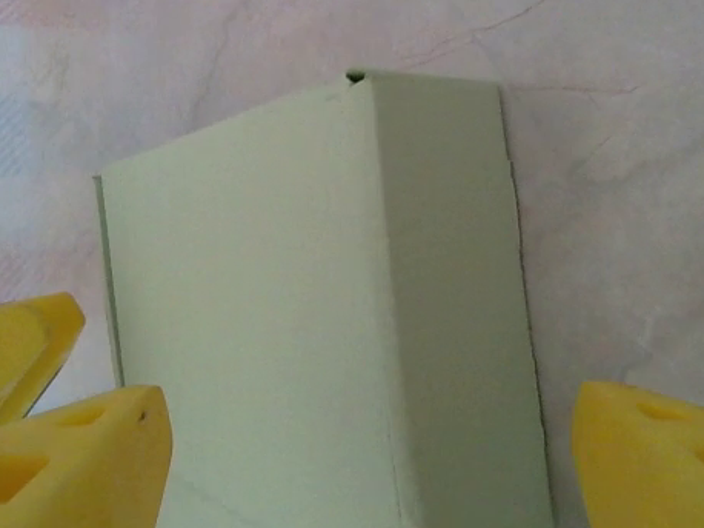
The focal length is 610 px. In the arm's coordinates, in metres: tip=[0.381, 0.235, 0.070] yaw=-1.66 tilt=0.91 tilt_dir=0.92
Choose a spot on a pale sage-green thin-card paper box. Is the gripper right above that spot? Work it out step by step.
Pale sage-green thin-card paper box: at (312, 253)
Spot straight below the gripper: (558, 341)
Gap right in the picture ≈ -0.030 m
Gap up in the picture ≈ 0.021 m
Picture right, in the arm's axes = (cos(yaw), sin(yaw)) = (cos(-1.66), sin(-1.66)) = (-0.089, -0.996)
Picture up, in the arm's axes = (-sin(yaw), cos(yaw)) = (0.996, -0.089)
Move = gap right × picture right + gap up × picture up = -0.030 × (-0.089, -0.996) + 0.021 × (0.996, -0.089) = (0.024, 0.028) m
Target = tip + move = (0.381, 0.235) + (0.024, 0.028) = (0.405, 0.263) m
Distance to move = √(0.024² + 0.028²) = 0.037 m
Lined up (within 0.02 m)? 0.037 ≥ 0.02, so no
